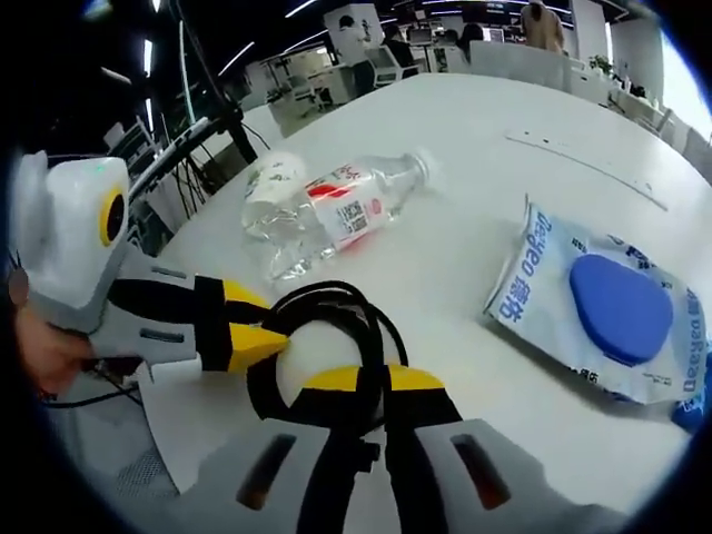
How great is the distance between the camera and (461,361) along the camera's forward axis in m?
0.120

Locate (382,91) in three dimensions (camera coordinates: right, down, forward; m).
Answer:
(0.041, -0.513, 0.587)

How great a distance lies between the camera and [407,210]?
0.692 ft

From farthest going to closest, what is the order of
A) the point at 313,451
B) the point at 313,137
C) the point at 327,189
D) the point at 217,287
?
the point at 313,137 > the point at 327,189 > the point at 217,287 > the point at 313,451

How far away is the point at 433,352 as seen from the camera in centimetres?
12.9

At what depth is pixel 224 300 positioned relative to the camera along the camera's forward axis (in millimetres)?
132

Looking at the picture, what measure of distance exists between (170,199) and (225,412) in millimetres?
1726

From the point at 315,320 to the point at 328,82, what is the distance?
454.7 cm

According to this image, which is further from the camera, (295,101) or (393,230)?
(295,101)

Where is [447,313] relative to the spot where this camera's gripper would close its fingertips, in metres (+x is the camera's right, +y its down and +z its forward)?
(0.039, -0.021, 0.014)

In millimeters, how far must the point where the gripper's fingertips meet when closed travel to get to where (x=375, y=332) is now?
16

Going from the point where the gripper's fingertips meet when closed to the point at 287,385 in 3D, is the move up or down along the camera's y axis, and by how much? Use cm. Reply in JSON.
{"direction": "down", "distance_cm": 3.0}

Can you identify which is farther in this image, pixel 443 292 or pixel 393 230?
pixel 393 230

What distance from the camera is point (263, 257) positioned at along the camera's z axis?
21.9 cm

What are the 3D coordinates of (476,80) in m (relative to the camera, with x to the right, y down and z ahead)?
(0.353, -0.584, 0.541)

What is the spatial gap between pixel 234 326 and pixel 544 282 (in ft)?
0.646

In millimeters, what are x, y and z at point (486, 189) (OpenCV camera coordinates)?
(116, -68, 203)

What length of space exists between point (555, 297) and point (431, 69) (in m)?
3.912

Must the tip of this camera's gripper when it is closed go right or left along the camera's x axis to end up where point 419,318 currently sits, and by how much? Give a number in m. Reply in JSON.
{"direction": "right", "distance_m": 0.022}

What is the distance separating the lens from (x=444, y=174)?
23.4 centimetres

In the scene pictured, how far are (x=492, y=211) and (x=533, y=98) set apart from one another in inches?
20.45

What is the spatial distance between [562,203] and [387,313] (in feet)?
0.659

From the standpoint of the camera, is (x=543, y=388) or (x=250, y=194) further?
(x=250, y=194)

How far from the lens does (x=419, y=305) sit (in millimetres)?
151

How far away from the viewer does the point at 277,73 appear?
3391mm

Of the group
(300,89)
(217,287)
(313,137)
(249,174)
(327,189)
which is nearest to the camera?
(217,287)

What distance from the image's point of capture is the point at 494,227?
17.4cm
